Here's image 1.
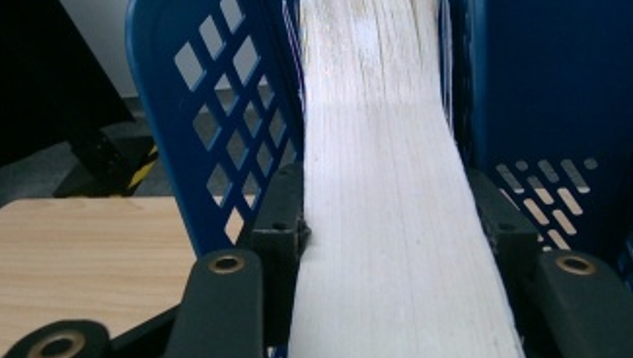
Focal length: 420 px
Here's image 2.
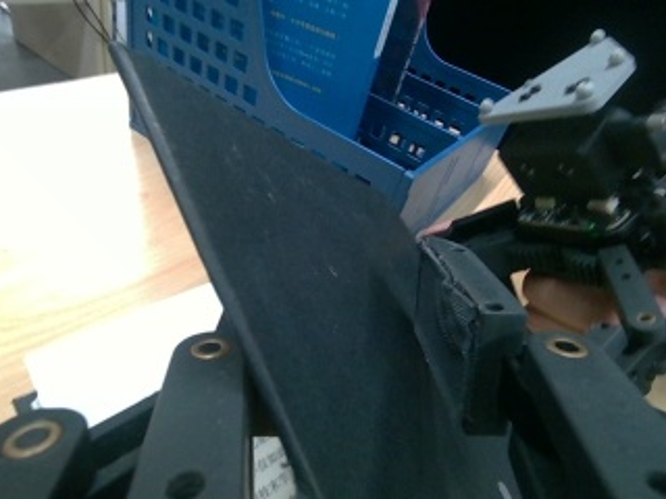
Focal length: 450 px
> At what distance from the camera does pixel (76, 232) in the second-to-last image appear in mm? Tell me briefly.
That's 475 mm.
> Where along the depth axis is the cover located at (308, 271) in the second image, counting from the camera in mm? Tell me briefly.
The camera is 91 mm from the cover located at (308, 271) in the second image.
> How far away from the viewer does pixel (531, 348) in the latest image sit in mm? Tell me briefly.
Pixel (531, 348) in the latest image sits about 69 mm away.
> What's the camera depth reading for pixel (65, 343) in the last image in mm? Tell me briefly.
Somewhere near 222 mm.
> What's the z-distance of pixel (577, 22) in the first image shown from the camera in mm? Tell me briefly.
Close to 156 mm.
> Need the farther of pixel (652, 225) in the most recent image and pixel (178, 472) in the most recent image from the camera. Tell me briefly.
Pixel (652, 225) in the most recent image is the more distant one.
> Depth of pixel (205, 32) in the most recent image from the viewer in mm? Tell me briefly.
Depth: 298 mm.
